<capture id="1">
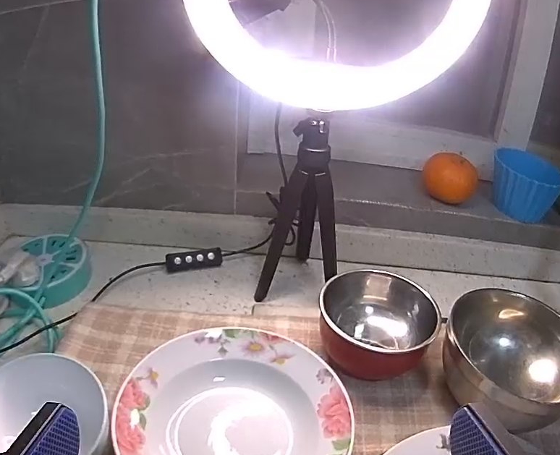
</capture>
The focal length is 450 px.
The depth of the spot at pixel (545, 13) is 20 inches.
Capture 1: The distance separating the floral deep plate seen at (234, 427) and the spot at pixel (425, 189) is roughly 16 inches.
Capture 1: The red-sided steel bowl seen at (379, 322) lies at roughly 16 inches from the camera.
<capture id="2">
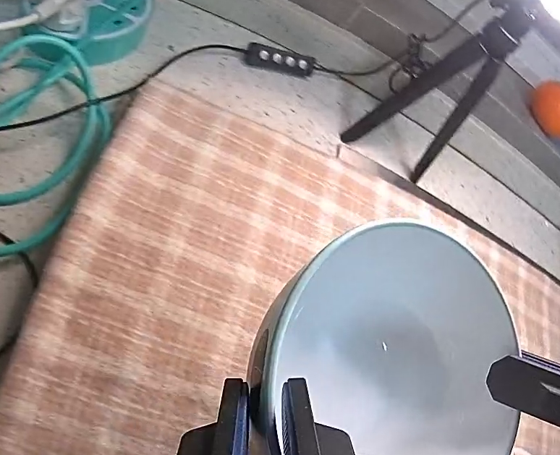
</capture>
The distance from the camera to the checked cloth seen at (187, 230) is 11 inches.
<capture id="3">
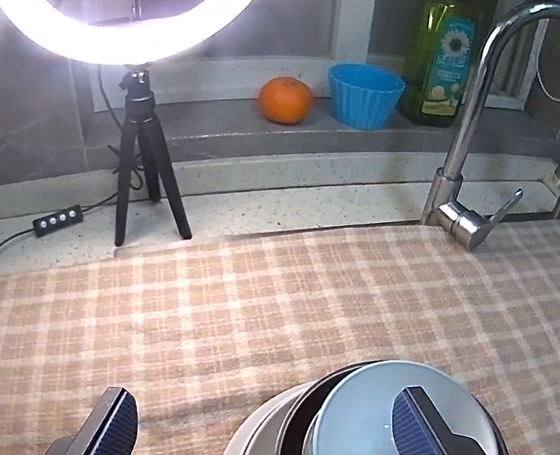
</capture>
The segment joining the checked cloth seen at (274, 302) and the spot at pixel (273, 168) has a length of 10 inches.
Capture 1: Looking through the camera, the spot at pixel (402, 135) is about 24 inches away.
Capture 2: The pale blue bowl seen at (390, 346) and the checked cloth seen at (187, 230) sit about 6 inches from each other.
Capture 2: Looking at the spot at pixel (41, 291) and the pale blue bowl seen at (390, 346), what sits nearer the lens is the pale blue bowl seen at (390, 346).
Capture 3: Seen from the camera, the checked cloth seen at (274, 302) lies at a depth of 17 inches.
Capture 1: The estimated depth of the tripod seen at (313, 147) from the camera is 17 inches.
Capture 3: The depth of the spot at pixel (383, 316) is 17 inches.
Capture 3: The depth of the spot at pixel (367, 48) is 27 inches.
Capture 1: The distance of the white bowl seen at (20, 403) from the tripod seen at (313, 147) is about 13 inches.
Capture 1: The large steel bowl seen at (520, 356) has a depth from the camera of 15 inches.
